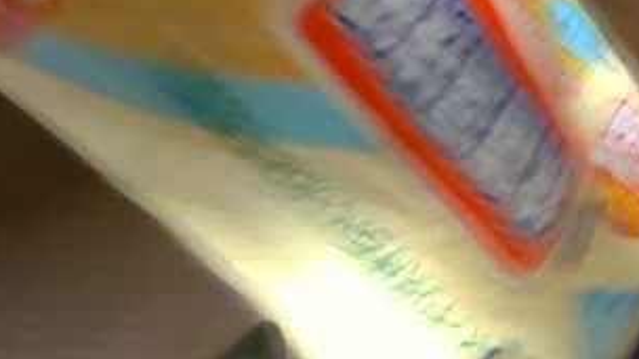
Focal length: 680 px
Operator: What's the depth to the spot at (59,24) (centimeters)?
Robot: It's about 11.5 centimeters away.
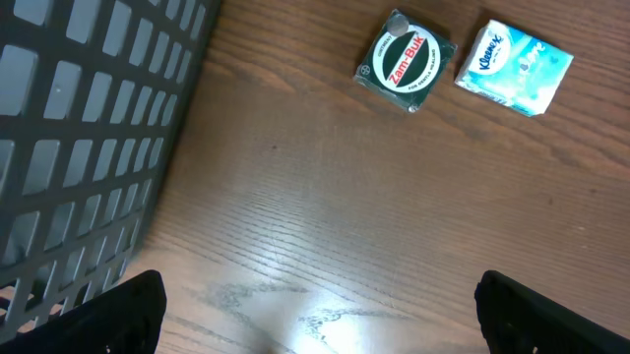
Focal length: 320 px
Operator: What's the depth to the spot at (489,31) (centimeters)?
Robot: It's about 25.7 centimeters away.
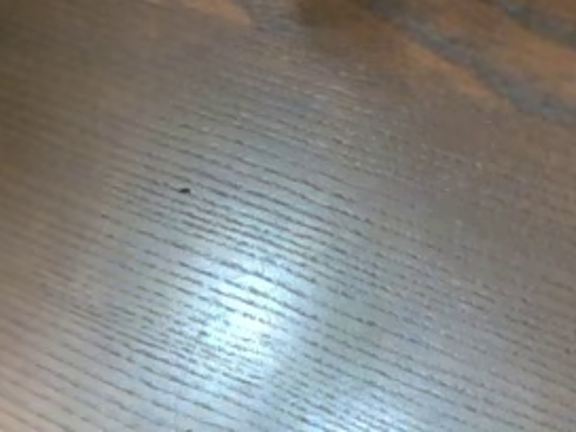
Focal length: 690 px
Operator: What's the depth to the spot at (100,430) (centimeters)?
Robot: It's about 24.8 centimeters away.
